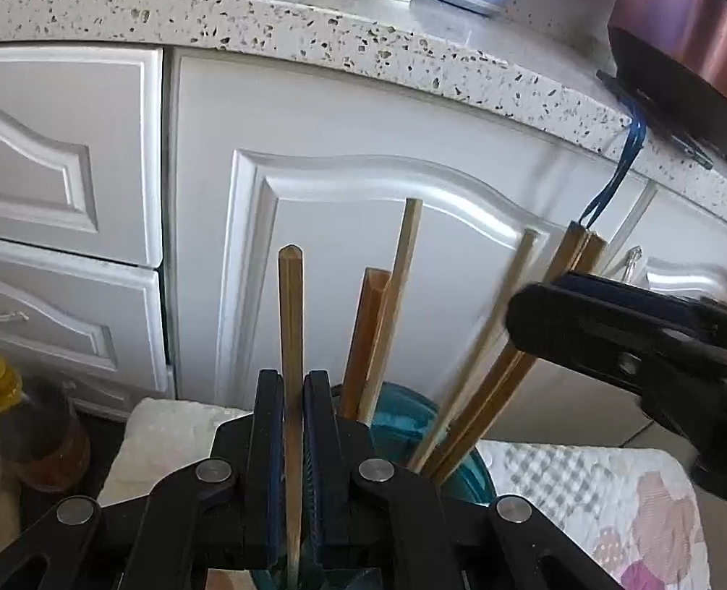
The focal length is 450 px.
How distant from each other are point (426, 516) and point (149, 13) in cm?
31.8

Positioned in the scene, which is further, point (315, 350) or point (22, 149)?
point (315, 350)

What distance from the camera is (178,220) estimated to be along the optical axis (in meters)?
0.387

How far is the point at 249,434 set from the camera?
93 millimetres

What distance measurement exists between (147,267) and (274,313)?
148 mm

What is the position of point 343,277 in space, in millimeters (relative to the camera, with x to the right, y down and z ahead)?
(-19, -18, 446)

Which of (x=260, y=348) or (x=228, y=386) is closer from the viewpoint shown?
(x=260, y=348)

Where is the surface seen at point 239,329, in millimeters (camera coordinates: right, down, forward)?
(-144, 41, 507)

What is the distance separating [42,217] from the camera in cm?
34.5

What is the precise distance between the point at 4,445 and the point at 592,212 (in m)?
0.737

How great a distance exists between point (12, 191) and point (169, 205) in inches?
6.44

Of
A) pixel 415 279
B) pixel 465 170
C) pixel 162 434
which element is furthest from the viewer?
pixel 415 279

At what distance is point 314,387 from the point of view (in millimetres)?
114

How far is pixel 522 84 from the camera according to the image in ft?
0.934

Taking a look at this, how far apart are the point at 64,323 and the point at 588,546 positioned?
60.0 cm

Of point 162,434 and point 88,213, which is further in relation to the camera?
point 88,213

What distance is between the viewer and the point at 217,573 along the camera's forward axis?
236 millimetres

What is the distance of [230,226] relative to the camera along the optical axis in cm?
39.7

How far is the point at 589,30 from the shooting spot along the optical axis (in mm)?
653

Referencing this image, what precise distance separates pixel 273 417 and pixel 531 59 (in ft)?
1.199

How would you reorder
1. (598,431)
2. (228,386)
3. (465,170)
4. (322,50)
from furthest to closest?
(598,431) > (228,386) > (465,170) > (322,50)

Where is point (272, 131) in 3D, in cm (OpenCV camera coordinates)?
(-6.9, -12.9, 33.0)

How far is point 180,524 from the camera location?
6.3 cm
